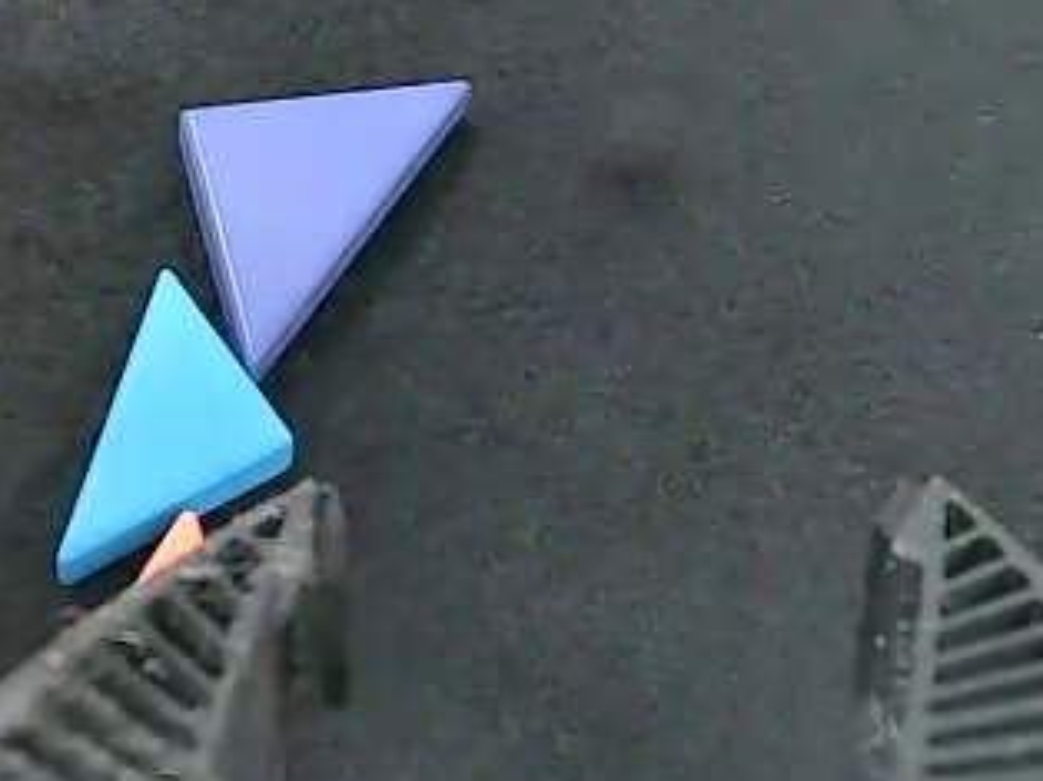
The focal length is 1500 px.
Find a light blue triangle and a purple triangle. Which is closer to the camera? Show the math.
Light blue triangle: pixel (181, 437), depth ~ 19.3 cm
Purple triangle: pixel (310, 187), depth ~ 21.9 cm
Compare the depths: 19.3 < 21.9
Closer: light blue triangle
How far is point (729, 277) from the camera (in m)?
0.232
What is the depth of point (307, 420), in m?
0.206
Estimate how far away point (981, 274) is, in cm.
24.0
